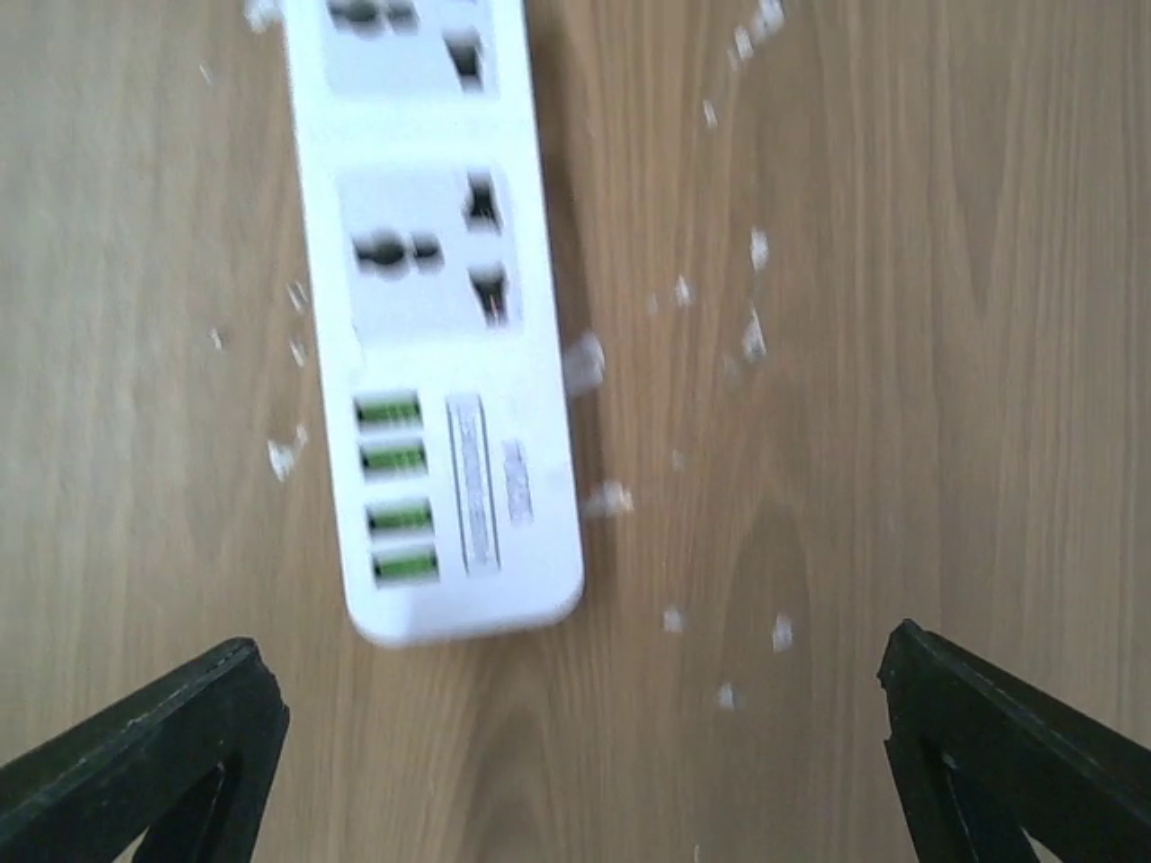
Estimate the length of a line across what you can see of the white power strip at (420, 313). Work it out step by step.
Real size ≈ 4.8 cm
Endpoints: (316, 325), (552, 299)
Apparent size = √((552 - 316)² + (325 - 299)²) = 237 px
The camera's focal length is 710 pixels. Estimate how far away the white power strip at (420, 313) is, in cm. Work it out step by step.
Distance from the camera = focal length × real size / apparent size = 710 × 4.8 / 237 = 14.4 cm
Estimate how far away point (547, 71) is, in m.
0.180
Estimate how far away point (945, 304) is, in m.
0.205
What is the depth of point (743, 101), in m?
0.192
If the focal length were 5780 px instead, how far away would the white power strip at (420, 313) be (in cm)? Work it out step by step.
Distance from the camera = focal length × real size / apparent size = 5780 × 4.8 / 237 = 117.1 cm
